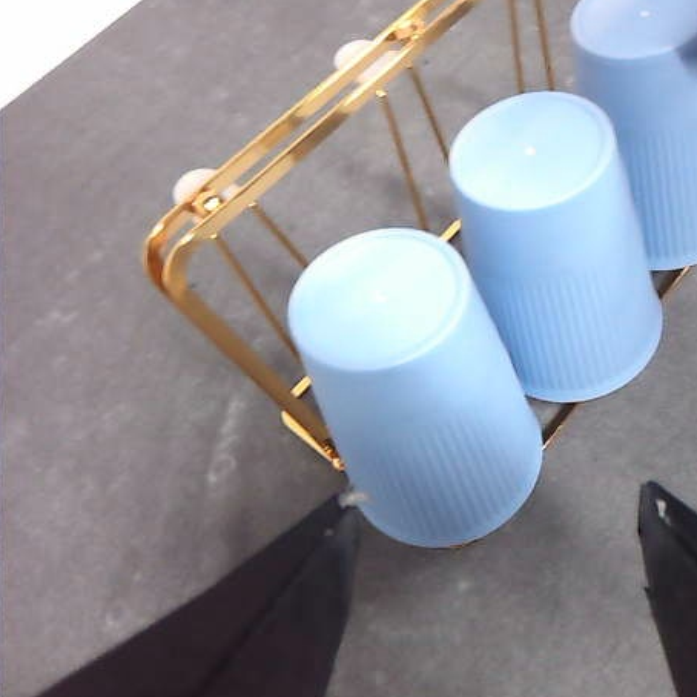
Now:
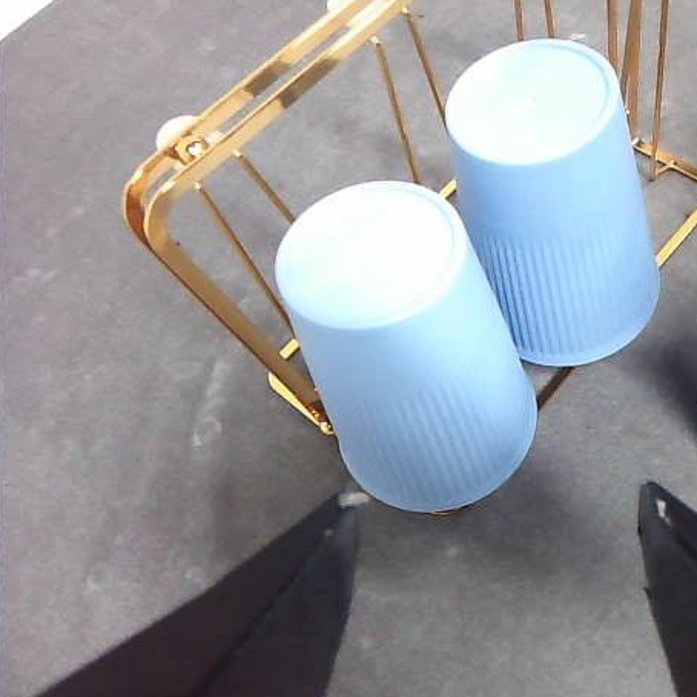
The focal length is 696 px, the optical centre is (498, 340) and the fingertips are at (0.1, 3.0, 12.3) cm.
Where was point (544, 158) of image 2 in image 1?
[544, 204]
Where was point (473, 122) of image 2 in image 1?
[476, 170]
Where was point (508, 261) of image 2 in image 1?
[512, 302]
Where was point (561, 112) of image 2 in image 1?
[558, 161]
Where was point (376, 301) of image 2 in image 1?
[384, 342]
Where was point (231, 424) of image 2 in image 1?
[245, 461]
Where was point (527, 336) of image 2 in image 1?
[531, 374]
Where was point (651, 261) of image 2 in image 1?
[652, 298]
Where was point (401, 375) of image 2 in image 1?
[409, 412]
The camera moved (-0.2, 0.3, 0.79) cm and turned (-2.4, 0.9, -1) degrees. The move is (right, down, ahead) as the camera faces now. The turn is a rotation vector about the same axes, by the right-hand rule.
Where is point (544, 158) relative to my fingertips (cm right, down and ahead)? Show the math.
Same point in image 1: (544, 204)
Lens distortion: small
With the camera's turn undone = (544, 204) rotated by (2.4, -0.9, 1) degrees = (536, 174)
Parallax in y = 174 − 158 = 16 px
Pixels from centre = 174 − 340 = -166 px
Depth = (focal length × move down − pixels from centre × move ahead) ÷ parallax = (696 × 0.3 − (-166) × 0.79) ÷ 16 = (208.8 − (-131.14)) ÷ 16 = 339.94 ÷ 16 = 21.2 cm
Right of the camera = (x − centre x) × depth ÷ focal length = (544 − 498) × 21.2 ÷ 696 = 1.4 cm
Down from the camera = (y − centre y) × depth ÷ focal length = (158 − 340) × 21.2 ÷ 696 = -5.5 cm
Offset = (right, down, depth) − fingertips = (1.4, -5.5, 21.2) − (0.1, 3.0, 12.3) = (1.3, -8.5, 8.9) cm
Between the fingers? no
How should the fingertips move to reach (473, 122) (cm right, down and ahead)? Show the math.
Same point in image 1: (476, 170)
Lens distortion: small
With the camera's turn undone = (476, 170) rotated by (2.4, -0.9, 1) degrees = (468, 138)
Parallax in y = 138 − 122 = 16 px
Pixels from centre = 138 − 340 = -202 px
Depth = (focal length × move down − pixels from centre × move ahead) ÷ parallax = (696 × 0.3 − (-202) × 0.79) ÷ 16 = (208.8 − (-159.58)) ÷ 16 = 368.38 ÷ 16 = 23.0 cm
Right of the camera = (x − centre x) × depth ÷ focal length = (473 − 498) × 23.0 ÷ 696 = -0.8 cm
Down from the camera = (y − centre y) × depth ÷ focal length = (122 − 340) × 23.0 ÷ 696 = -7.2 cm
Offset = (right, down, depth) − fingertips = (-0.8, -7.2, 23.0) − (0.1, 3.0, 12.3) = (-0.9, -10.2, 10.7) cm
Between the fingers? no
